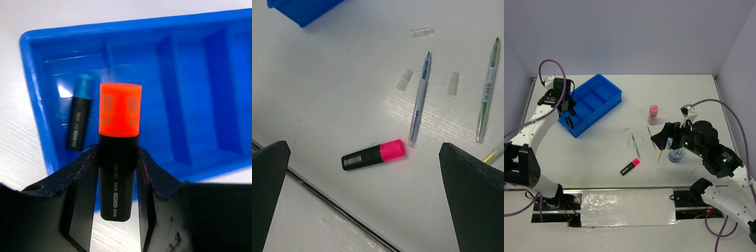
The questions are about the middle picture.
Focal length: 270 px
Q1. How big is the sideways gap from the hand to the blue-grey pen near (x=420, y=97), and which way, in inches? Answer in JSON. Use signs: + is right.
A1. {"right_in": 2.9}

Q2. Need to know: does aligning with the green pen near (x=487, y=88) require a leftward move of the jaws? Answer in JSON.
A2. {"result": false}

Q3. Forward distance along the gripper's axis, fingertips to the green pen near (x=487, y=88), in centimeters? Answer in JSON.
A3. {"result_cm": 16.9}

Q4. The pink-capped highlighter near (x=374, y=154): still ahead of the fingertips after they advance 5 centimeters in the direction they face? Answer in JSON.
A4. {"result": true}

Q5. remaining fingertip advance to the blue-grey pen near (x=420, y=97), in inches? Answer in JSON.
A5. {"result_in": 7.5}

